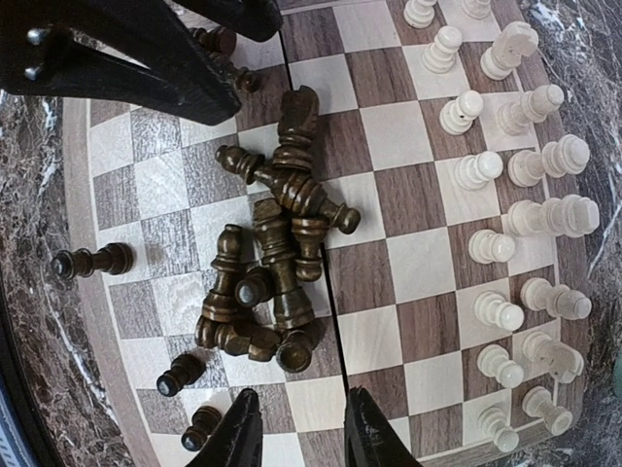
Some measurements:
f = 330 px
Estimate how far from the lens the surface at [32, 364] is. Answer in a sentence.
The range from the camera to the surface at [32, 364] is 19.8 cm.

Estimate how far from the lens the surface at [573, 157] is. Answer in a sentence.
The range from the camera to the surface at [573, 157] is 9.3 cm.

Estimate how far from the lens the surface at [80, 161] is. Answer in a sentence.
The range from the camera to the surface at [80, 161] is 16.2 cm.

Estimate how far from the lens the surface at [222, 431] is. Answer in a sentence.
The range from the camera to the surface at [222, 431] is 6.8 cm.

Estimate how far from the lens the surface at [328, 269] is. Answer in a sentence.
The range from the camera to the surface at [328, 269] is 14.9 cm.

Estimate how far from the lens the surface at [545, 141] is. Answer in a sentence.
The range from the camera to the surface at [545, 141] is 13.8 cm.

